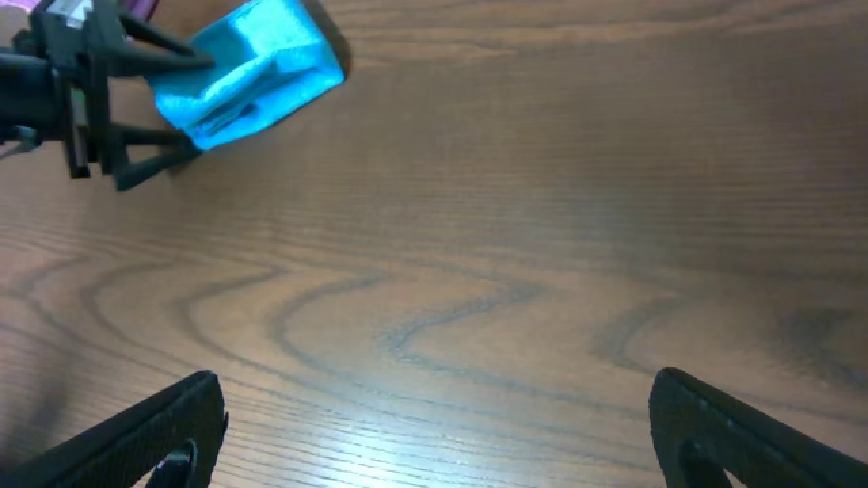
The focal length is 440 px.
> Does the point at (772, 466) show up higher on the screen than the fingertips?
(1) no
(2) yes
1
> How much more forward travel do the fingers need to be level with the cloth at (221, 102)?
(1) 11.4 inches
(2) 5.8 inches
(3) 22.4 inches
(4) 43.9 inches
1
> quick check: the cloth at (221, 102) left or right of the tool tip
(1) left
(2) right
1
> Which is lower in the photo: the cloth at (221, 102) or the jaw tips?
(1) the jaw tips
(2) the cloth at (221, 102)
1
